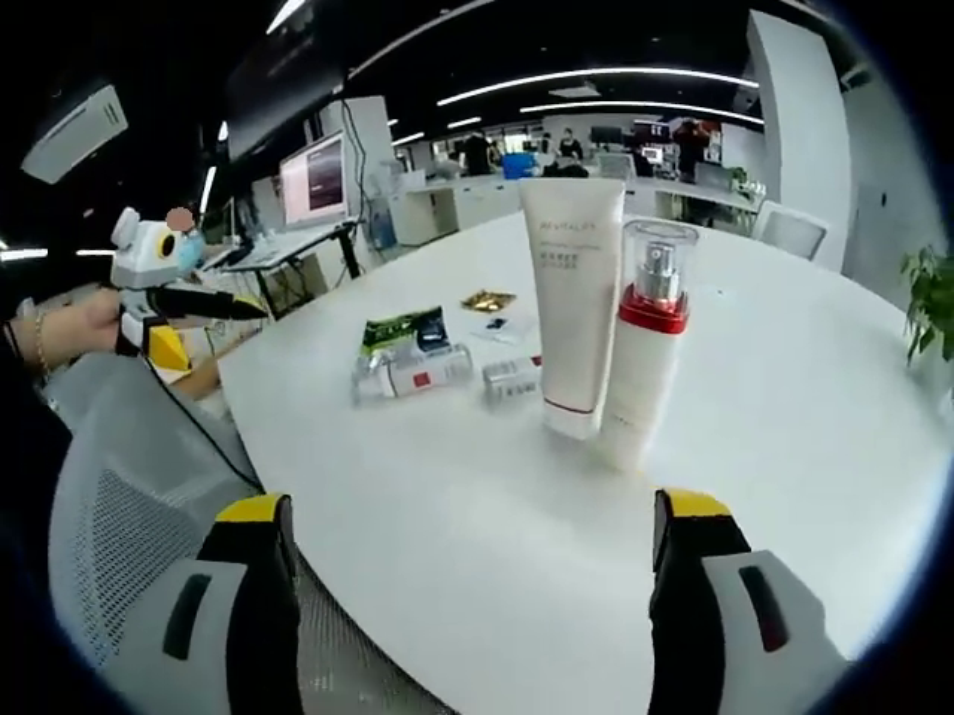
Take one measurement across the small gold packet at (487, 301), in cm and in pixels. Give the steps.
Physical size ≈ 7.5 cm
Opposite edges: (462, 301), (512, 301)
Size in pixels = 512 − 462 = 50 px
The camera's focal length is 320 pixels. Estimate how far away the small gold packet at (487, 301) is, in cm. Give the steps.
Distance from the camera = focal length × physical size ÷ size in pixels = 320 × 7.5 ÷ 50 = 48.0 cm
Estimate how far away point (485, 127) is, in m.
4.344
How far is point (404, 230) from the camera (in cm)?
360.0
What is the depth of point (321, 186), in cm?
67.4
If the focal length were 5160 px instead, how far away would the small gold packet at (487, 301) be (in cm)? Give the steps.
Distance from the camera = focal length × physical size ÷ size in pixels = 5160 × 7.5 ÷ 50 = 774.0 cm
